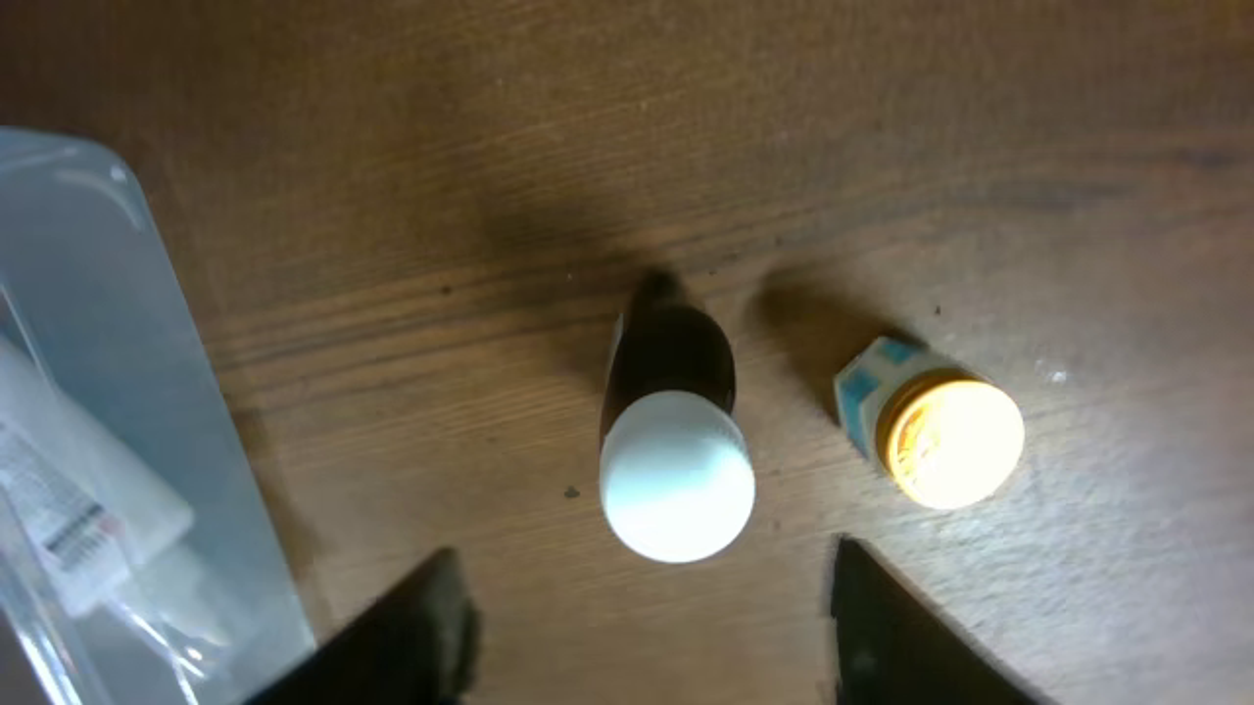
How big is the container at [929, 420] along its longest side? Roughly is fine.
About 6 centimeters
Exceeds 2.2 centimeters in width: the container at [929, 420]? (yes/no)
Yes
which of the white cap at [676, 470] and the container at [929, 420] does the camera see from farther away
The container
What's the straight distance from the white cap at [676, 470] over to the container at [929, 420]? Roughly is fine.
About 10 centimeters
